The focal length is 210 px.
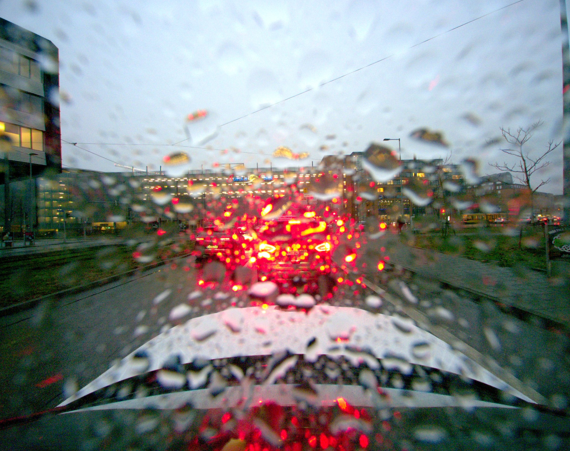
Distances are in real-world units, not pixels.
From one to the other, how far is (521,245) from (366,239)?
29.8ft

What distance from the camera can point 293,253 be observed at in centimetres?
477

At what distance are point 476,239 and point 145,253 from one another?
774 inches

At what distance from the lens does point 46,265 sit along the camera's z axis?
28.9ft

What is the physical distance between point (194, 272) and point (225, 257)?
1.46m

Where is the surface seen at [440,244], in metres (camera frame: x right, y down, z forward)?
(8.35, 1.11, 11.76)

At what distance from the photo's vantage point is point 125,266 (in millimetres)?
7925

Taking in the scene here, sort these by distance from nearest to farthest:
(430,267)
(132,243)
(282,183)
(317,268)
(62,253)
1. (317,268)
2. (430,267)
3. (62,253)
4. (132,243)
5. (282,183)

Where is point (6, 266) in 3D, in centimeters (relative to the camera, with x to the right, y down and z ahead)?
(-1196, 175, 903)

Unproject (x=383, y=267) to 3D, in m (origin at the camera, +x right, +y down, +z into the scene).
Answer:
(3.39, 1.54, 7.65)

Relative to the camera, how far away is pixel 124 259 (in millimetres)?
9928

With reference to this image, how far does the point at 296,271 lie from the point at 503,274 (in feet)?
17.5

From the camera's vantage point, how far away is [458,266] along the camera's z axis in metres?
6.60

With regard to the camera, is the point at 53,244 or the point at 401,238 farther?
the point at 53,244

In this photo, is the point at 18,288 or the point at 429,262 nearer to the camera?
the point at 18,288

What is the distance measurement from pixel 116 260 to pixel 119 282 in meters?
4.24

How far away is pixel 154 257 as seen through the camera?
32.7 ft

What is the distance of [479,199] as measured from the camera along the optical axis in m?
32.2

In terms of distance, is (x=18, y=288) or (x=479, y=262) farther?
(x=479, y=262)

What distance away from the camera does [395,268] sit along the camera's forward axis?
24.5ft

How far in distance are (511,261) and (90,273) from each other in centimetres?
1319

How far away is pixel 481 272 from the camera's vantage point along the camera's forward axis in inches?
230

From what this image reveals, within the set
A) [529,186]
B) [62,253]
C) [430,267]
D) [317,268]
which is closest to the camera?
[317,268]
